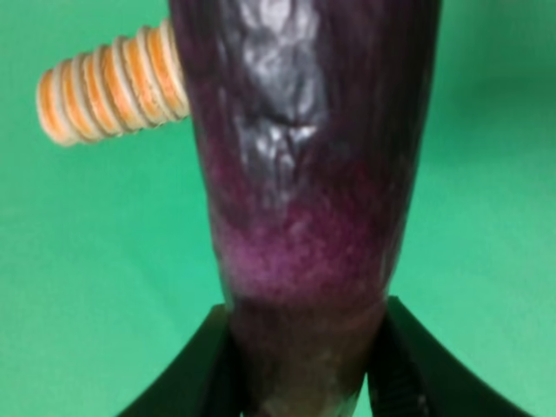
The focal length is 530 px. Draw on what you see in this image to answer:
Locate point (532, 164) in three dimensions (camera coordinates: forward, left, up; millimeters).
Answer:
(324, -156, 25)

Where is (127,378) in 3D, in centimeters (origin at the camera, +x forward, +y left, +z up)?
(37.9, 10.7, -12.3)

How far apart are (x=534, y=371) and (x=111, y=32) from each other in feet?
1.21

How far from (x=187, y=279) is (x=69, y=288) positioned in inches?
3.70

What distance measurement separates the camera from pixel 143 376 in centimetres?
37.6

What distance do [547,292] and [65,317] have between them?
1.078 ft

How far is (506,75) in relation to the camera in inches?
13.08

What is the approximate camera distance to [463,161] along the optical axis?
33.5 cm

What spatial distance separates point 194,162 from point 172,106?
4.6 centimetres

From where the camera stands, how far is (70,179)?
1.322ft

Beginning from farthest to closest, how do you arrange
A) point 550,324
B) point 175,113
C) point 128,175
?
point 128,175 → point 175,113 → point 550,324

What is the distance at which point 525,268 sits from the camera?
1.053 ft

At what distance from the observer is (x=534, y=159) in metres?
0.32

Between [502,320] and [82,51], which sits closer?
[502,320]

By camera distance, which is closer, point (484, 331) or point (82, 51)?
point (484, 331)

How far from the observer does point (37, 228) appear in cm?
40.8

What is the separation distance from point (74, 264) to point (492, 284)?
29.2 cm

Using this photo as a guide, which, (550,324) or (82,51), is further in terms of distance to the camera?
(82,51)

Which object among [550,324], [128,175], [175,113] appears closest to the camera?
[550,324]

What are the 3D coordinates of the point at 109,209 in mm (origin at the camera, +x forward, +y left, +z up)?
(393, 124, -3)

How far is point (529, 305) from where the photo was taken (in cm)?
31.9

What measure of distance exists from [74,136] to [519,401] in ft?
1.09

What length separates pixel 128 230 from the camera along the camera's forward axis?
1.273 feet
